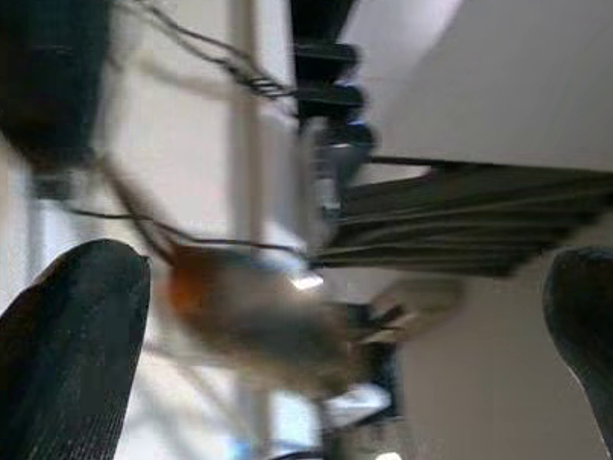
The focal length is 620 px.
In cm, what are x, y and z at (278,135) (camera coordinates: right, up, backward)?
(-3.0, 9.8, -62.3)

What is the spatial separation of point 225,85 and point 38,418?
2.060ft

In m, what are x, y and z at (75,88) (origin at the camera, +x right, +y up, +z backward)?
(-0.042, 0.025, -0.107)

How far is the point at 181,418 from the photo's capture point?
51.5cm

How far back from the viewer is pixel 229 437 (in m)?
0.52

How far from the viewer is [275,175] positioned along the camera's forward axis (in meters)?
0.60

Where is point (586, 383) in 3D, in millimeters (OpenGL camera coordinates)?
(42, -23, -91)

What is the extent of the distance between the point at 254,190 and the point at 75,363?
546 mm

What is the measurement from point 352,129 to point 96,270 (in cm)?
65.4

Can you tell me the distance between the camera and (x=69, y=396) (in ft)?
0.22

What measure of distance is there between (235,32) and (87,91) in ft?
2.06

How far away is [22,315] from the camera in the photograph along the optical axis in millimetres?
72

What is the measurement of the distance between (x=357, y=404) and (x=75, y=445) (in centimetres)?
49.2

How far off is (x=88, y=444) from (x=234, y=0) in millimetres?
719

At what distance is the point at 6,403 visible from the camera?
0.06 m

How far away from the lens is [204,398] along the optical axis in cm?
52.4

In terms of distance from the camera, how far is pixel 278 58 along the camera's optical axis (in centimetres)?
66.6

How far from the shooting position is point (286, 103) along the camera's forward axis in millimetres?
635
